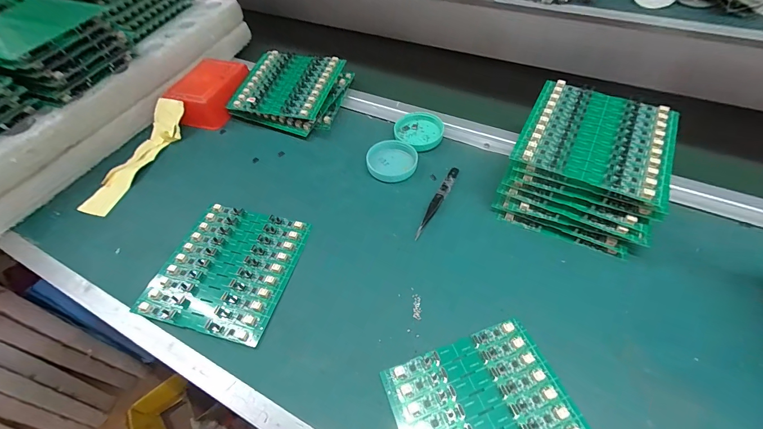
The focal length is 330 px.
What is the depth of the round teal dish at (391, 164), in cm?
42.4
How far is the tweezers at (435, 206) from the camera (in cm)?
38.6
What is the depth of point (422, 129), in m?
0.454
